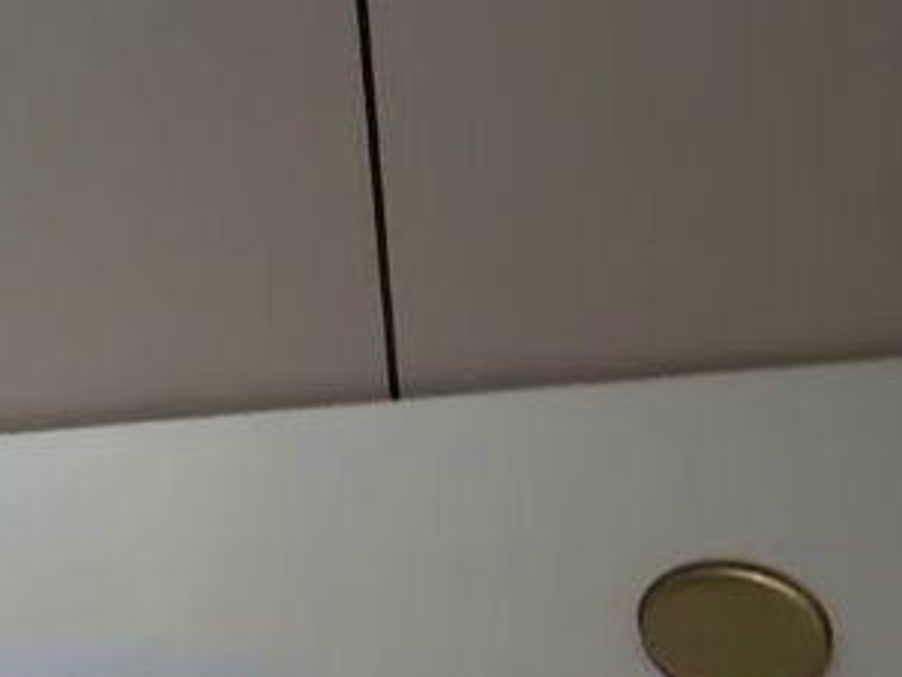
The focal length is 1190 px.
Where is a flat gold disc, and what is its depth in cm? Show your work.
Location: (732, 630)
Opposite edges: (639, 632), (831, 632)
Span in pixels = 831 − 639 = 192 px
Real span ≈ 6.5 cm
Distance = focal length × real span ÷ span in pixels = 1190 × 6.5 ÷ 192 = 40.3 cm
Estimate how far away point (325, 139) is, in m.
0.468
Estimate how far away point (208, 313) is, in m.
0.515
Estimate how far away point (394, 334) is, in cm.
52.4
